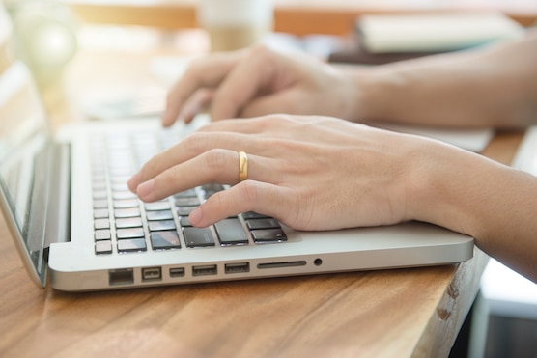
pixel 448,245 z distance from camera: 0.612 m
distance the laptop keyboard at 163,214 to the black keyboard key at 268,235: 0.066 m
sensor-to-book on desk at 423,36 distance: 0.996 m
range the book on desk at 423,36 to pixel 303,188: 0.403 m
